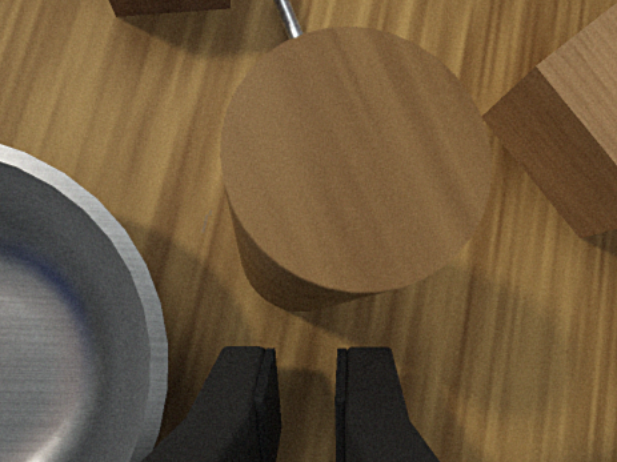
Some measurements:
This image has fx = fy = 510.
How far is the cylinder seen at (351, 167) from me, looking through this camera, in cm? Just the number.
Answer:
5.5
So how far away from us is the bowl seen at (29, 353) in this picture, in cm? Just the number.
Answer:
11.2
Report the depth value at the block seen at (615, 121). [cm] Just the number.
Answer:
10.9
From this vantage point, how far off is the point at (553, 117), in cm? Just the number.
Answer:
11.5
